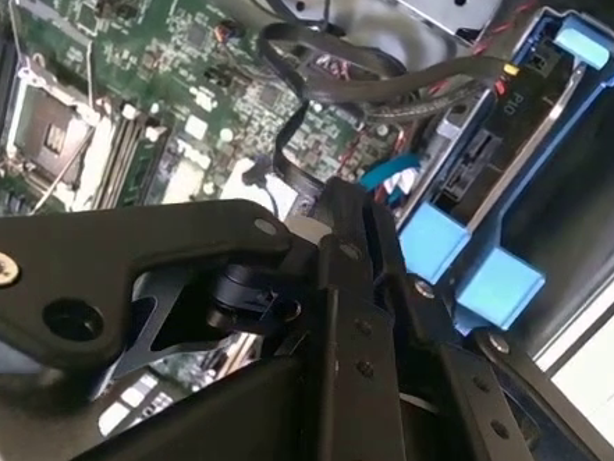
distance camera the board at (174, 60)
[inches]
14.1
Could you check if the spot at pixel (85, 188) is closer to the camera than 9.6 in? (yes/no)
No
Compute the depth of the disk at (486, 169) in camera coordinates. [inches]
7.3
Tell me the distance from the viewpoint to the spot at pixel (557, 202). [inches]
11.6
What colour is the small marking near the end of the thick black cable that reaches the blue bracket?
The small marking near the end of the cable is yellow.
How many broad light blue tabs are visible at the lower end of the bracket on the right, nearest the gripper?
There are two broad light blue tabs at that end.
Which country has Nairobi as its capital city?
Kenya
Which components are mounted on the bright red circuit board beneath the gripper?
The circuit board is green, not red.
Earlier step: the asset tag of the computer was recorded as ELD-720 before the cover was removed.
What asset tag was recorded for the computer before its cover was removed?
ELD-720
